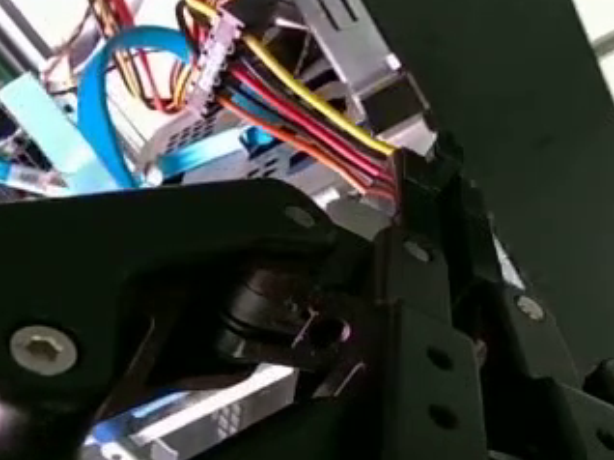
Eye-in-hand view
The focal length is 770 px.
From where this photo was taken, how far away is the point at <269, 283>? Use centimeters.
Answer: 10.9cm
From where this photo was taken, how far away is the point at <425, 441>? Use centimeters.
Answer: 7.7cm
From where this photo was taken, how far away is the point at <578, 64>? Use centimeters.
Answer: 15.5cm
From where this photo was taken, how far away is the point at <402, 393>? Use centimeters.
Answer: 8.2cm
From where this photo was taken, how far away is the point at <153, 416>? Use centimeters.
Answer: 23.8cm
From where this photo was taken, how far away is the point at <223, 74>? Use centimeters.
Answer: 15.3cm
